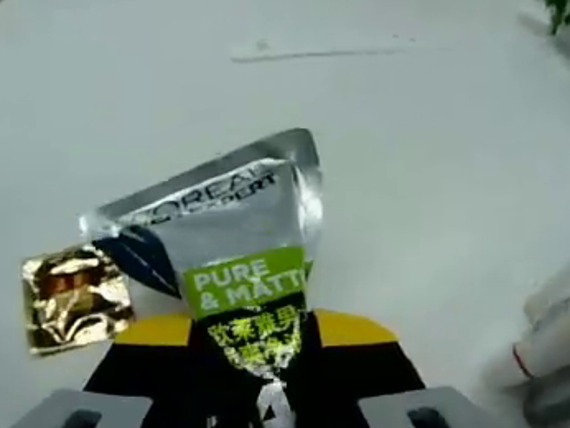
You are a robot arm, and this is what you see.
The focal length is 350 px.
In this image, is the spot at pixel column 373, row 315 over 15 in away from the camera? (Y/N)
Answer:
N
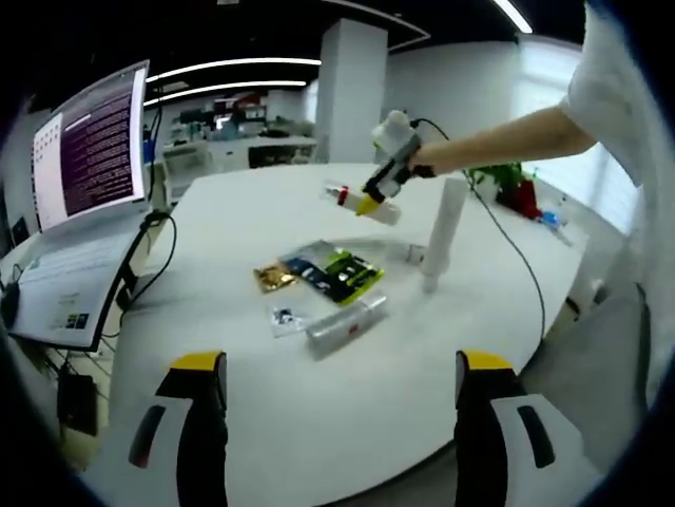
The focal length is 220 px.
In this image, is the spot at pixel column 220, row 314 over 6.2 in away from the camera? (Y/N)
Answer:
Y
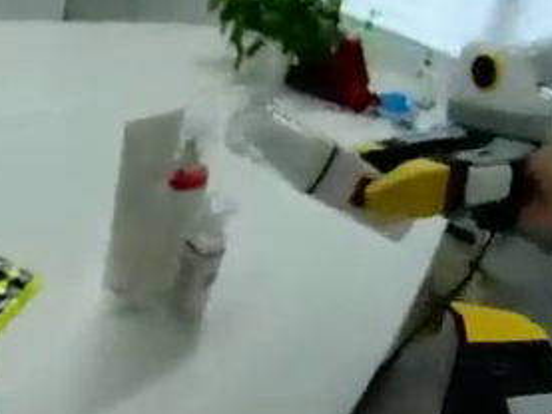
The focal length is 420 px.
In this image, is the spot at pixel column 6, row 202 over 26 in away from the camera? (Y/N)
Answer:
N
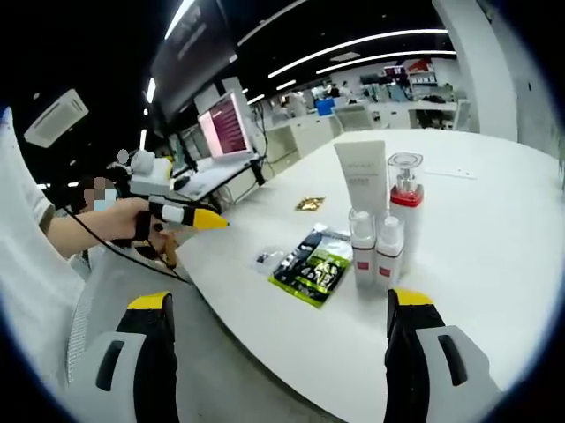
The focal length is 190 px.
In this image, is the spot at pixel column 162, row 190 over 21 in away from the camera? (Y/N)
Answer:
N
